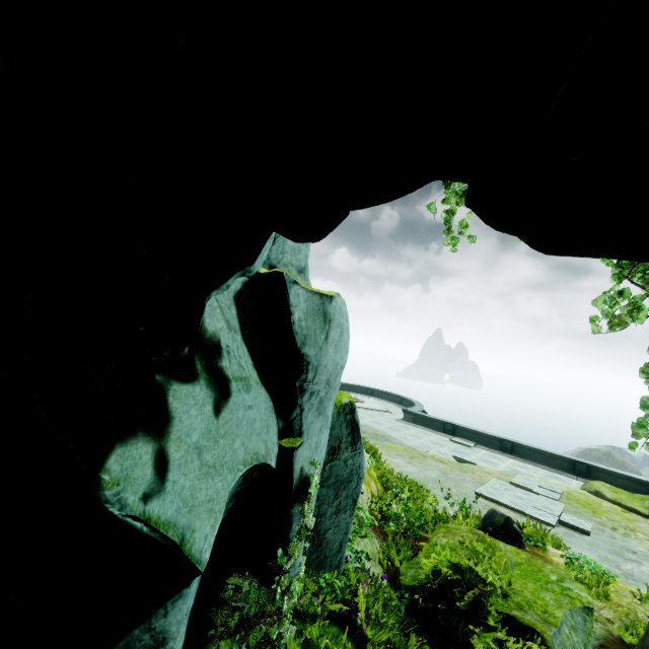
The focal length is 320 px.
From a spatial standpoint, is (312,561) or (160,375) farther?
(312,561)

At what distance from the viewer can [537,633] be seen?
177 inches

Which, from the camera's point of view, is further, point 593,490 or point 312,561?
point 593,490

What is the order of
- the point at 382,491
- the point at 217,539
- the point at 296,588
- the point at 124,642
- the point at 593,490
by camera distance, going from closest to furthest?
the point at 124,642
the point at 217,539
the point at 296,588
the point at 382,491
the point at 593,490

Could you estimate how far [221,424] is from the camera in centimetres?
275

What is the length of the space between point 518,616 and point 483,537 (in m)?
1.19

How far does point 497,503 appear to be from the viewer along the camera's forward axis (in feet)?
36.7

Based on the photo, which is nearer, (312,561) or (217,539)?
(217,539)

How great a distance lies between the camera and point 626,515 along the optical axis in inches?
472

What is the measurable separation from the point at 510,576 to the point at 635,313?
462 centimetres

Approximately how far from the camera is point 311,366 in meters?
3.82

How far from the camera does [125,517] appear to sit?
1.83m

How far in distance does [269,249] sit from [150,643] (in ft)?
12.1

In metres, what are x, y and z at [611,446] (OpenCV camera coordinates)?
(50.97, 21.66, 57.53)

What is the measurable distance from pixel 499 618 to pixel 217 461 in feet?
16.1

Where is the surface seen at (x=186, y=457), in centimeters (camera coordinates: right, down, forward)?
(-99, 96, 232)

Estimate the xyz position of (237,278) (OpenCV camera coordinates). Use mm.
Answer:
(-915, -487, 3426)

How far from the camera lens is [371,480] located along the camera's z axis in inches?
331

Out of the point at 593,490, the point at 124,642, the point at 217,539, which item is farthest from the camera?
the point at 593,490

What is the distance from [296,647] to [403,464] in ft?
35.4

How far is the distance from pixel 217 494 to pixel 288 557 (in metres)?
1.66

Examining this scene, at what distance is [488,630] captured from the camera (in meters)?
4.73

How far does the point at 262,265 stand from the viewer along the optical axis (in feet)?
13.5
